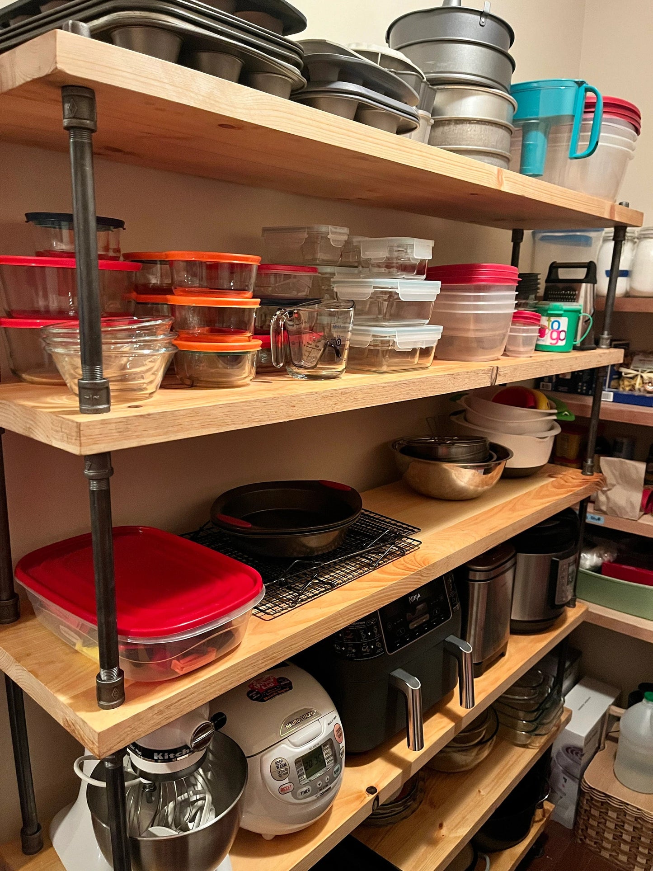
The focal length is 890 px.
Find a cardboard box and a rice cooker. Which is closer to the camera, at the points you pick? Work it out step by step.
Cardboard box: at (578, 744), depth ≈ 237.1 cm
Rice cooker: at (284, 748), depth ≈ 136.2 cm
Depths: 136.2 < 237.1
Answer: rice cooker
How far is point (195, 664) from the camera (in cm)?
116.0
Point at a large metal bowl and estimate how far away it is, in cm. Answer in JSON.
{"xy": [450, 474], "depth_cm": 182.7}
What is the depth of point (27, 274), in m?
1.157
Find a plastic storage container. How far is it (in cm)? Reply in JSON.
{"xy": [148, 599], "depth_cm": 121.1}
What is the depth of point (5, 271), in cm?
115.9
